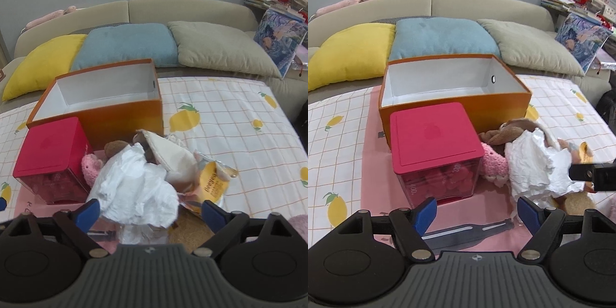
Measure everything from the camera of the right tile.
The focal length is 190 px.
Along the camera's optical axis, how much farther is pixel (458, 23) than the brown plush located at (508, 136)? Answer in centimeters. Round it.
36
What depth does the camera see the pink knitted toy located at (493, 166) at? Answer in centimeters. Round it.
27
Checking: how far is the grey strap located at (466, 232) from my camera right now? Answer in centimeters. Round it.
28
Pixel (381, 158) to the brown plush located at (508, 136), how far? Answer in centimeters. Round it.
25
